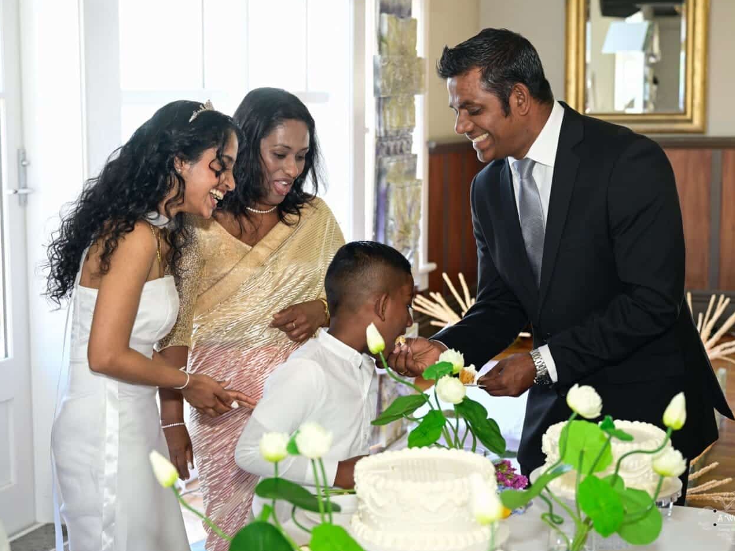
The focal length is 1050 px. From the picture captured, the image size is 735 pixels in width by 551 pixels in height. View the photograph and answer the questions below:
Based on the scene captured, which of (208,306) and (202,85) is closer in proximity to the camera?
(208,306)

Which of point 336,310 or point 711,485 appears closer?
point 336,310

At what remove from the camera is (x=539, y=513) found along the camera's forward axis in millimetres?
1653

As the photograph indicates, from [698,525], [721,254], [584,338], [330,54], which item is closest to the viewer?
[698,525]

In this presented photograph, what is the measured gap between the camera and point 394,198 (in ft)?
17.4

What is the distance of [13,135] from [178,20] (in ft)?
2.98

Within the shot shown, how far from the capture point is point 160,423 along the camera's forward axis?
229cm

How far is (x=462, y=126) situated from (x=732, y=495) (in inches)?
94.1

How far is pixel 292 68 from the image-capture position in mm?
4836

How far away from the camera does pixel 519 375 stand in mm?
2018

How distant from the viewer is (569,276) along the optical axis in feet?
6.87

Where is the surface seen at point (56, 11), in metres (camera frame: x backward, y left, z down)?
(-3.20, 0.95, -0.81)

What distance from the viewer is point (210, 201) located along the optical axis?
6.95 ft

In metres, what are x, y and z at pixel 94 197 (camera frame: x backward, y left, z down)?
(-2.11, 0.55, -0.16)

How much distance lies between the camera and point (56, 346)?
3.32 metres

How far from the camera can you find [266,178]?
2.46 m

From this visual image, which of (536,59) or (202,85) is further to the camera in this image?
(202,85)

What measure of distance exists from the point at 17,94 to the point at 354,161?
6.96 ft

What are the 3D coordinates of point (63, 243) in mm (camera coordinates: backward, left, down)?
(-2119, 616, -66)

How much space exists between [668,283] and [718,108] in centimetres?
588

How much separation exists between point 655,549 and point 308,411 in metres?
0.68

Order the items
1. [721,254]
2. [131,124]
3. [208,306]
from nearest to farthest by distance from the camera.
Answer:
[208,306]
[131,124]
[721,254]

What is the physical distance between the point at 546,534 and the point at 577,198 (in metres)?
0.76
